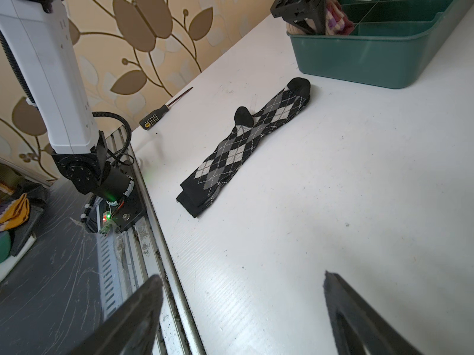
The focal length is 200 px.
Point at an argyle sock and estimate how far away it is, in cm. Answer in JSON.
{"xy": [202, 185], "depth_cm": 36.5}
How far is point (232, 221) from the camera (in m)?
0.313
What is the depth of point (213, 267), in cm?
28.6
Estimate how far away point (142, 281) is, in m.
0.318
